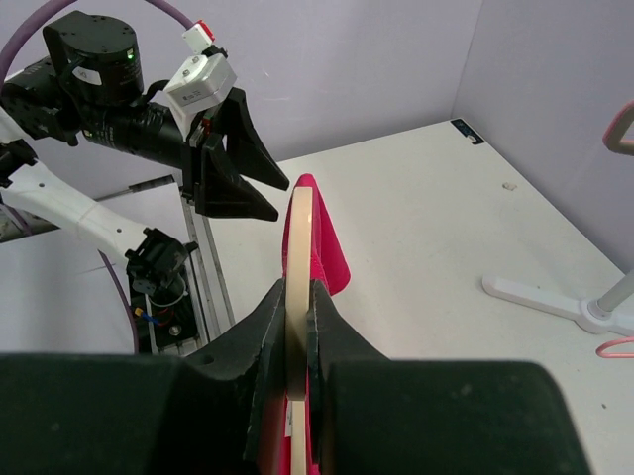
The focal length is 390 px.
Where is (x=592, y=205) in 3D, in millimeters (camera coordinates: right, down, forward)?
(541, -75, 753)

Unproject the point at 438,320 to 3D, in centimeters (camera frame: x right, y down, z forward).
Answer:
(20.7, 13.1, 66.1)

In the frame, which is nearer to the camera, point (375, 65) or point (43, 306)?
point (43, 306)

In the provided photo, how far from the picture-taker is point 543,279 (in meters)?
0.709

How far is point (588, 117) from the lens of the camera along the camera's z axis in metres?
0.707

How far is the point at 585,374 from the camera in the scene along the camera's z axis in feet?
1.959

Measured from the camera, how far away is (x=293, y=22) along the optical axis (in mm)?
731

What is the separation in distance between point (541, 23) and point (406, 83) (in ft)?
0.955

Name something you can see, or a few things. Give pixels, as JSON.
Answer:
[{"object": "hanger", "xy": [297, 247]}]

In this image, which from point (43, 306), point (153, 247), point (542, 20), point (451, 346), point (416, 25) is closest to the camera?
point (153, 247)

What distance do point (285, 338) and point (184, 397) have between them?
0.054 metres

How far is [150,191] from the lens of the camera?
86.6cm

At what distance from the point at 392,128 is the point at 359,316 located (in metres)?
0.569

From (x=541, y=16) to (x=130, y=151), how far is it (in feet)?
2.586

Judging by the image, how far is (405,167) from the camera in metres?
0.909

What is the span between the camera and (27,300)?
69.7 cm

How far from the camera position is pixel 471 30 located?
0.882 m

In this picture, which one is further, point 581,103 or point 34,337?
point 581,103
